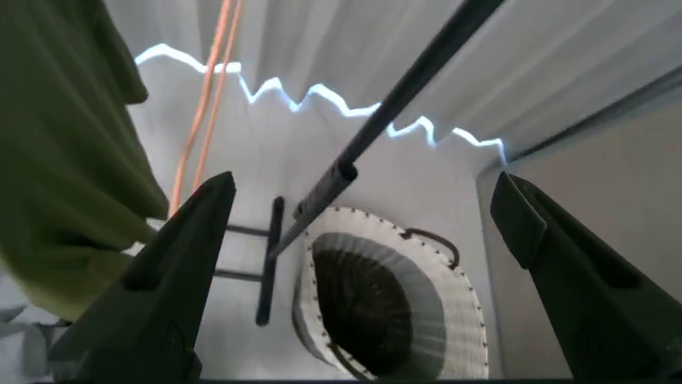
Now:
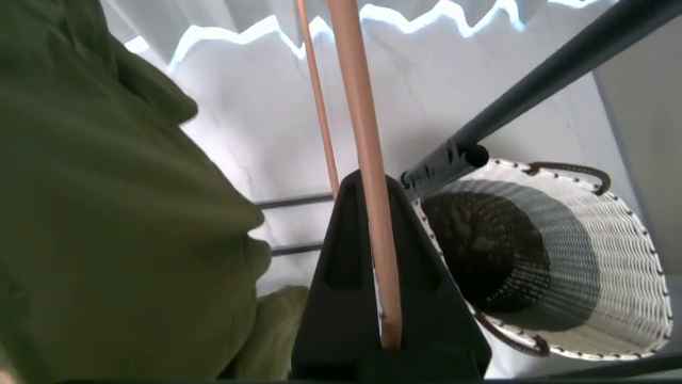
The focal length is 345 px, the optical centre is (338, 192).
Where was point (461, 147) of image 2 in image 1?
[340, 165]
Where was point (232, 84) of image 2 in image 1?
[180, 103]
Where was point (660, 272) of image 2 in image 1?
[484, 343]
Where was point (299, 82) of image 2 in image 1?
[242, 123]
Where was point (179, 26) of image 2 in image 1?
[151, 34]
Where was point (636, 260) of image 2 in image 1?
[471, 333]
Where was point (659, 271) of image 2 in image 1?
[484, 342]
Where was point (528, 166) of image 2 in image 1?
[403, 231]
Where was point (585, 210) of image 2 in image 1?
[443, 285]
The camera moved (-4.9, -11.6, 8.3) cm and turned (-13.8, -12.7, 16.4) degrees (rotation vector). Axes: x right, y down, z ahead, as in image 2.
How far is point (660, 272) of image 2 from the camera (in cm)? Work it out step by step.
Same point in image 1: (484, 343)
Lens distortion: too large to triangulate
Estimated depth ~ 62.9 cm
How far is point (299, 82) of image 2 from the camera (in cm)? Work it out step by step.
Same point in image 1: (242, 123)
Lens distortion: small
Without the rotation = (242, 123) rotated by (13.8, 12.7, -16.4) degrees = (288, 57)
Parallax in y = 57 - 82 = -25 px
Pixels from centre = 57 - 192 = -135 px
Depth = (focal length * move down - pixels from centre * move ahead) / parallax = (345 * (-11.6) - (-135) * 8.3) / (-25) = (-4002 - (-1120.5)) / (-25) = -2881.5 / (-25) = 115.3 cm
